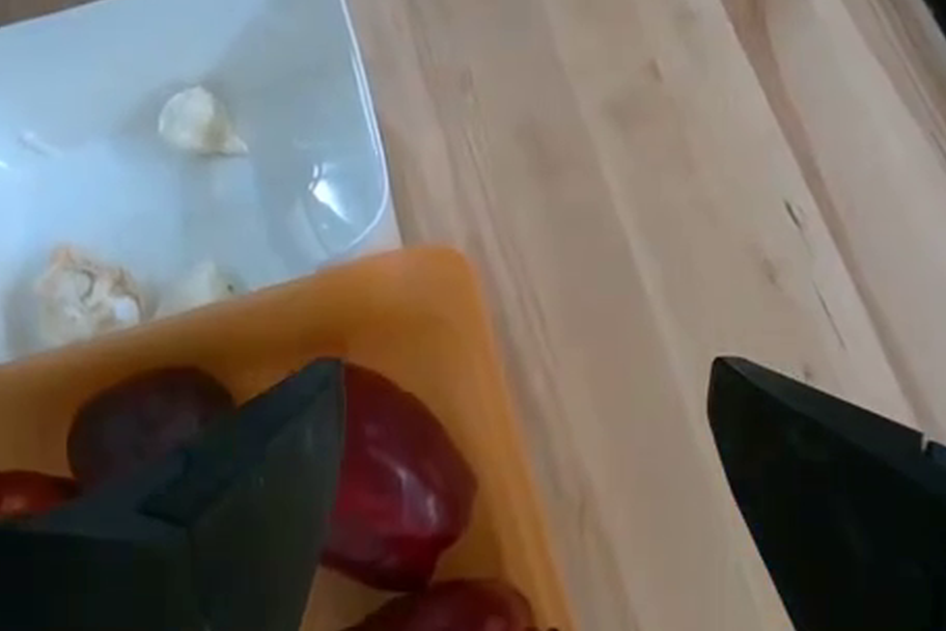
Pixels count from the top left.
How far is the whitish garlic bulb at <88, 297> laterally from where the fingertips are? A rough figure will do. Reply in plain English. It's 7in to the left.
How far must I push the gripper forward so the fingertips line up with the orange bin at <388, 312>? A rough figure will do. Reply in plain English. Approx. 6in.
How far forward along the gripper's axis does the whitish garlic bulb at <88, 297> sit relative to the gripper's fingertips? A rough figure will do. Reply in plain English. Around 6in to go.
